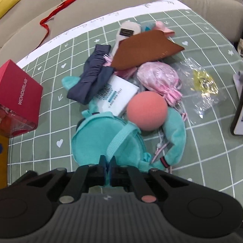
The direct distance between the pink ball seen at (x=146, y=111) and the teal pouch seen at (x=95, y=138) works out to 6.7 centimetres.
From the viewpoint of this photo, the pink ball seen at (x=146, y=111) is 16.1 centimetres away.
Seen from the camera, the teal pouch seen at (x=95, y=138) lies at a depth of 15.9 centimetres.
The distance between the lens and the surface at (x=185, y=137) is 16.6 centimetres.
